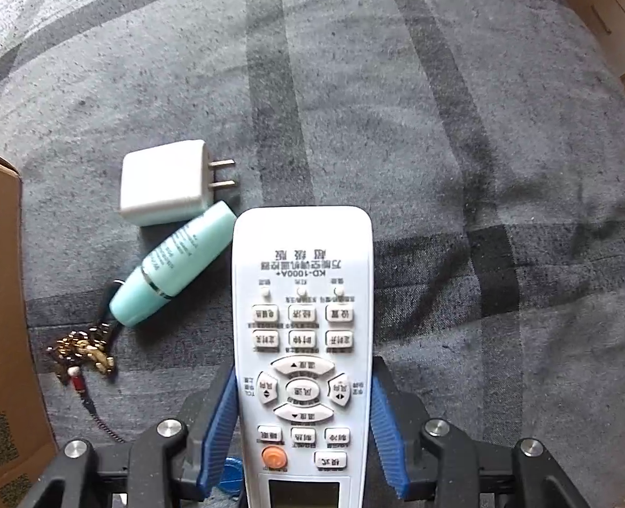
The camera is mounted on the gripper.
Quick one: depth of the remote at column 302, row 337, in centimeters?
It's about 10.1 centimeters away.
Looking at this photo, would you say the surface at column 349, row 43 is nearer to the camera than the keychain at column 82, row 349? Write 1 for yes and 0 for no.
0
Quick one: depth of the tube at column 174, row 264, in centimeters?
15.6 centimeters, roughly.
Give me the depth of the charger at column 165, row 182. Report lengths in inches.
Estimated at 6.3 inches.
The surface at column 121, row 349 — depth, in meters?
Its depth is about 0.169 meters.
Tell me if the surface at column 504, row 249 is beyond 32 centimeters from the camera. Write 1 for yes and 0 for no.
0
